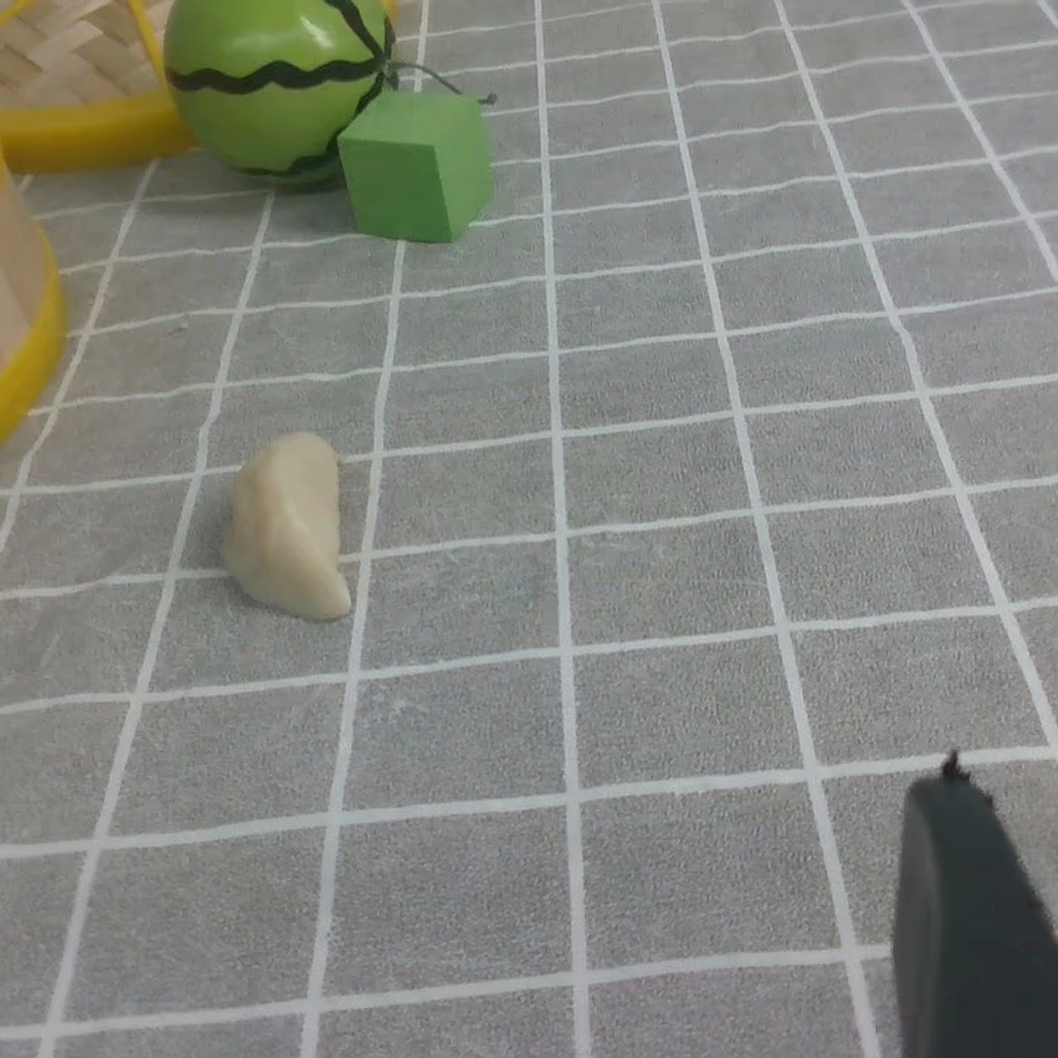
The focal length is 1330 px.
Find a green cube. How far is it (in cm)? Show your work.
Pixel: (410, 144)
Edge pixels: (341, 166), (490, 166)
Size in pixels = 490 − 341 = 149 px
Real size ≈ 4.8 cm
Depth = focal length × real size / size in pixels = 1330 × 4.8 / 149 = 42.8 cm
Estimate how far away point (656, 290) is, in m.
0.39
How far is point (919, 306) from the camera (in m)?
0.36
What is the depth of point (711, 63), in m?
0.49
